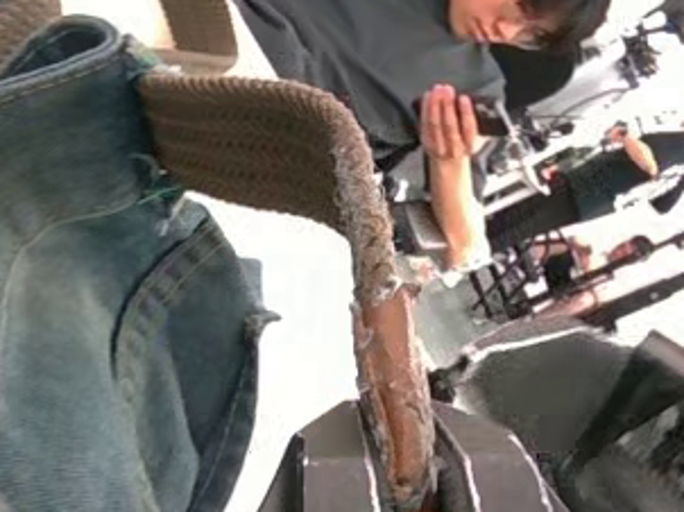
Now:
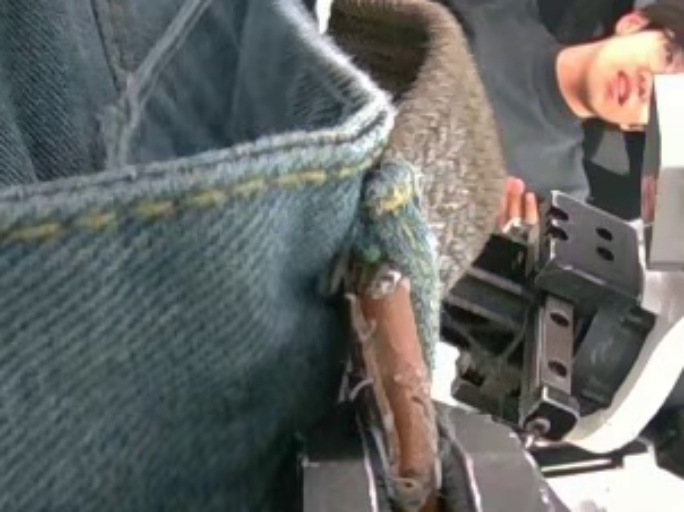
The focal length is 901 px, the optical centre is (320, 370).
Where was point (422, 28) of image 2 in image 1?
moved
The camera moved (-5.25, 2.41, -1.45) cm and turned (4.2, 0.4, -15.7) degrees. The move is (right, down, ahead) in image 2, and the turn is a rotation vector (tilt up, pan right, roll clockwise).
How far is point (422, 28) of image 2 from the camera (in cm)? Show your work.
Same point in image 1: it moved, so can't triangulate
Depth by eye ~ 12.5 cm
